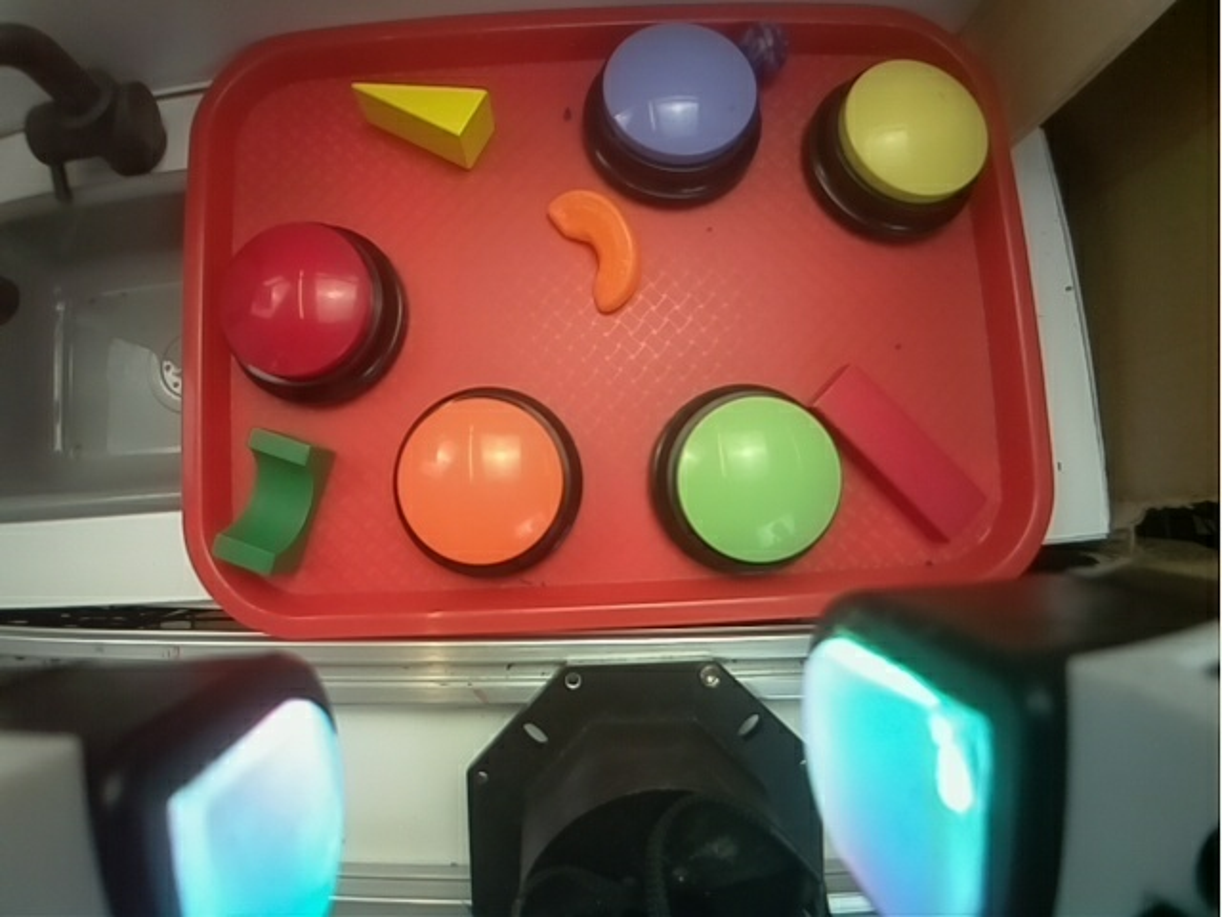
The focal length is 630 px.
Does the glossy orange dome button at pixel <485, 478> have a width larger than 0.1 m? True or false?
false
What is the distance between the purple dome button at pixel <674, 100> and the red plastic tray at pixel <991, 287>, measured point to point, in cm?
18.2 cm
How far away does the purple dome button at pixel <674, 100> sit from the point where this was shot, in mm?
279 mm
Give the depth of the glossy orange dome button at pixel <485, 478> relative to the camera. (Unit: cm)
26.5 cm
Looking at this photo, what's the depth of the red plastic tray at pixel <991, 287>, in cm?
30.4 cm
